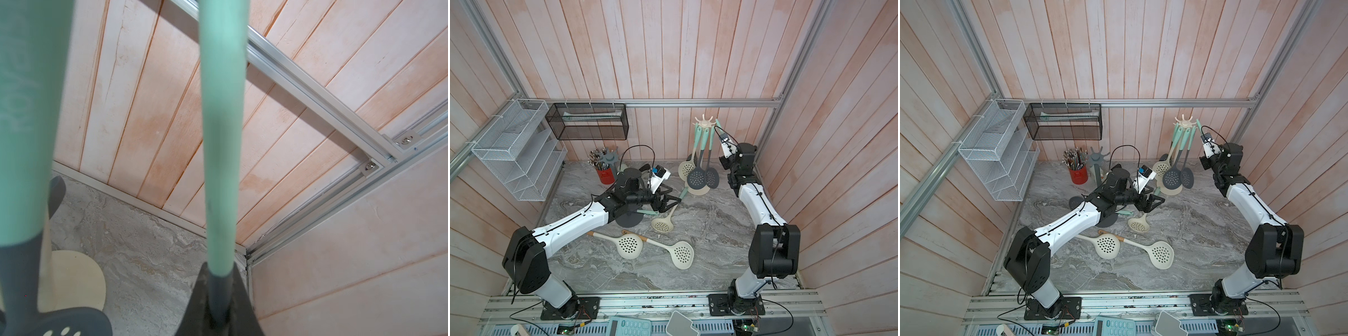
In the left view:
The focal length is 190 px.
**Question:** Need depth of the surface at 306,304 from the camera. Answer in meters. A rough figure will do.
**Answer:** Close to 0.37 m.

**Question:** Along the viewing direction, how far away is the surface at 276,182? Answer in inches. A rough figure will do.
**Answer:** Maybe 16 in.

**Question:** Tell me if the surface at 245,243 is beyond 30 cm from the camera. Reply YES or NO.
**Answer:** YES

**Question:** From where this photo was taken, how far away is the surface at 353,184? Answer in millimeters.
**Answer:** The depth is 353 mm.

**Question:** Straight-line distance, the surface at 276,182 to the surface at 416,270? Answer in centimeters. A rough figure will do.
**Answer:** The distance is about 23 cm.

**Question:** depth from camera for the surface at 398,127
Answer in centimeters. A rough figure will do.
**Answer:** Roughly 30 cm.

